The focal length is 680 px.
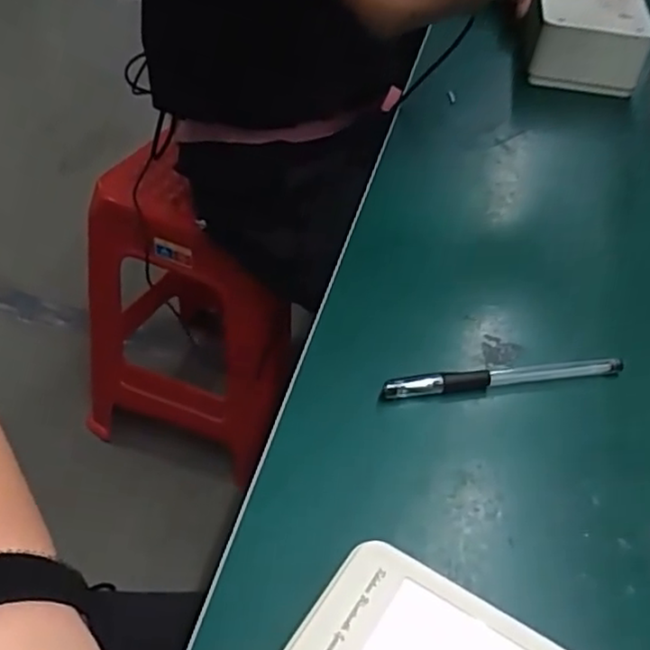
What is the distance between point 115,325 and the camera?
109.2 cm

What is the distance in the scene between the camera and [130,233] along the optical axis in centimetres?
95.0

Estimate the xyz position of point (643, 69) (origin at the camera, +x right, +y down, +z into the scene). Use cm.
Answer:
(30.1, -24.1, 66.1)

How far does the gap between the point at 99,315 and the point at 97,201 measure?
213mm

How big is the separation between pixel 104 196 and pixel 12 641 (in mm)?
841

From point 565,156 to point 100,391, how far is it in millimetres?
839

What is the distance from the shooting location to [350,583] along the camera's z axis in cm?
24.8

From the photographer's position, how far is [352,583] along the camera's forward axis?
0.248 m

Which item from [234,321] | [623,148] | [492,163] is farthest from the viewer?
[234,321]

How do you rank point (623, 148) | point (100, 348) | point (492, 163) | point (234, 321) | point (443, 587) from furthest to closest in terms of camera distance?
point (100, 348), point (234, 321), point (623, 148), point (492, 163), point (443, 587)

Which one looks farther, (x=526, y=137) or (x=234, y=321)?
(x=234, y=321)

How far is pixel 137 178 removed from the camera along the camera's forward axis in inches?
38.31

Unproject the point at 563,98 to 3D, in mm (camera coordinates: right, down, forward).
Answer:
(230, -217, 671)

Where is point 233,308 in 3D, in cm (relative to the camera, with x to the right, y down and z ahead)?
(-12.2, -2.1, 90.2)

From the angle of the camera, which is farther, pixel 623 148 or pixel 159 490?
pixel 159 490

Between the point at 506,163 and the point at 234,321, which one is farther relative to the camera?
the point at 234,321

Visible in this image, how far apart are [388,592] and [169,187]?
0.808 meters

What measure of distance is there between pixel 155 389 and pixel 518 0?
744mm

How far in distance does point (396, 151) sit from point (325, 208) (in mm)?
179

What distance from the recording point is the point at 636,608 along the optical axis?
0.304 metres

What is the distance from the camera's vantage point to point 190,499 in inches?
45.98

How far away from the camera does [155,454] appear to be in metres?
1.176

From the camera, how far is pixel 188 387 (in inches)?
42.33
